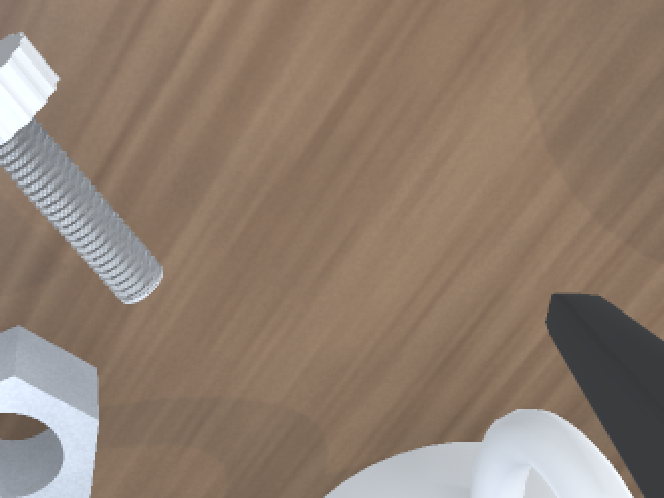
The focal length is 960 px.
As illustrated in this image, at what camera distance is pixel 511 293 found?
0.666 ft

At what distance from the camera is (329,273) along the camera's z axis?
0.625 ft

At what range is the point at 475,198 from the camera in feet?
0.624

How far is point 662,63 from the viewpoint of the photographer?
0.608ft

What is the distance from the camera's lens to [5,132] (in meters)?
0.137

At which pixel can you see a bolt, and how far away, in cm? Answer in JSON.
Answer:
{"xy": [33, 158], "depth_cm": 14.8}

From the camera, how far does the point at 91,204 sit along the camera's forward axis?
156 mm

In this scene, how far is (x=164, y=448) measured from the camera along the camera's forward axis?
20.2cm
